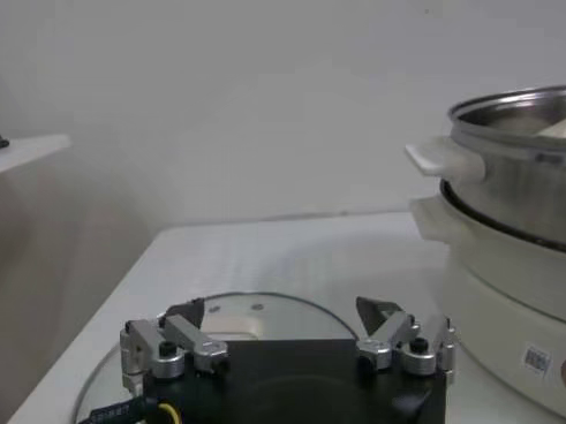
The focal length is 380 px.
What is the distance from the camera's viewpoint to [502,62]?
0.603 meters

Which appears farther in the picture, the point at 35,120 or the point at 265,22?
the point at 35,120

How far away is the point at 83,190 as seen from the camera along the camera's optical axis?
2.368 feet

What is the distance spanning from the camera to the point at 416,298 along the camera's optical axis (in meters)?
0.461

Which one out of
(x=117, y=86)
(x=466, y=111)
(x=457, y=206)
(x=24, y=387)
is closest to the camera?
(x=457, y=206)

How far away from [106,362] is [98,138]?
438 millimetres

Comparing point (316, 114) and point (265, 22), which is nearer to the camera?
point (265, 22)

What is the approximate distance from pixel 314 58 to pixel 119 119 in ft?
1.172

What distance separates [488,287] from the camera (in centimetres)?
32.0

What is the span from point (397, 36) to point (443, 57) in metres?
0.080

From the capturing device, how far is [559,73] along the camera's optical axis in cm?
60.8

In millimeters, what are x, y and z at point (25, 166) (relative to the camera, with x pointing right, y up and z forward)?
(-503, 89, 708)

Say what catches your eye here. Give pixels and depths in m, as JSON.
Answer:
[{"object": "cover", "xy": [270, 312], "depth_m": 0.448}]

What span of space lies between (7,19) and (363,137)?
63.5cm

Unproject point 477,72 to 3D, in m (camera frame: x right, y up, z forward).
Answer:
(0.305, 0.219, 0.609)

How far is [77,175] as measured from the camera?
27.97 inches

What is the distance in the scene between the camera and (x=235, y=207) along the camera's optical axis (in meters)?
0.720

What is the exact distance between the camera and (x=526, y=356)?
0.975 ft
